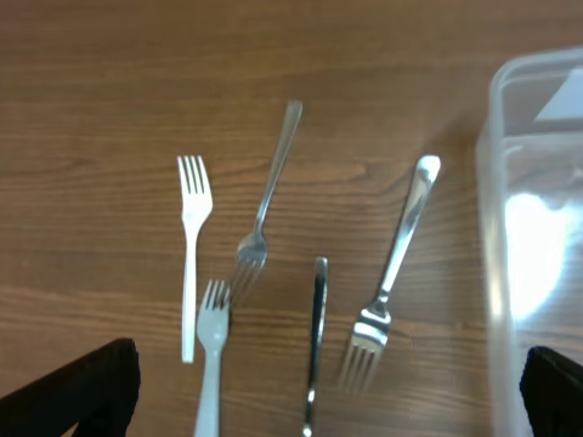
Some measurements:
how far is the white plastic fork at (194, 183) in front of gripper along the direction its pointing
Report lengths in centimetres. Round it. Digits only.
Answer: 25
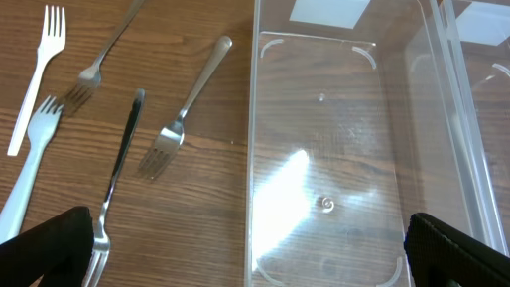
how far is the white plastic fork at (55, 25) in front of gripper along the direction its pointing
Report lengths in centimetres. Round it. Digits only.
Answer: 31
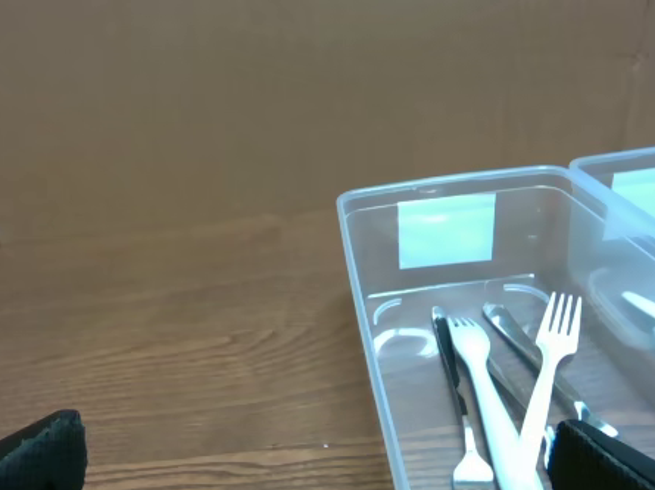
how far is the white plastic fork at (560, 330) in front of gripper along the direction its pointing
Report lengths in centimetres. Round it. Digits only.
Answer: 23
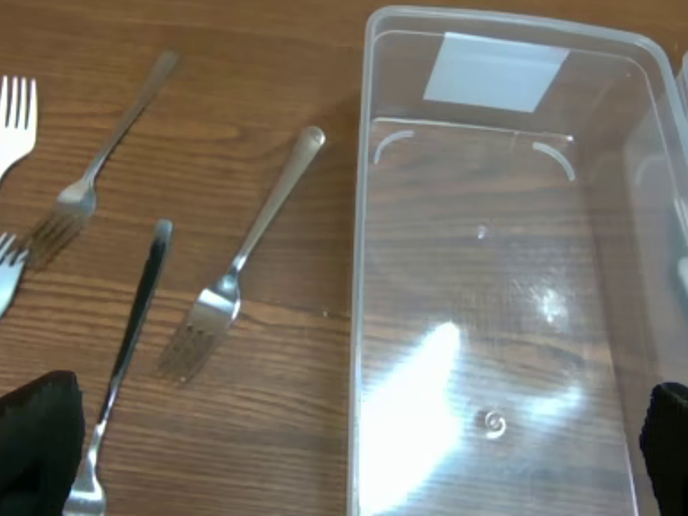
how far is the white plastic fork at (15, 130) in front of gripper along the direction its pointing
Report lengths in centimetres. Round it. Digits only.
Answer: 29
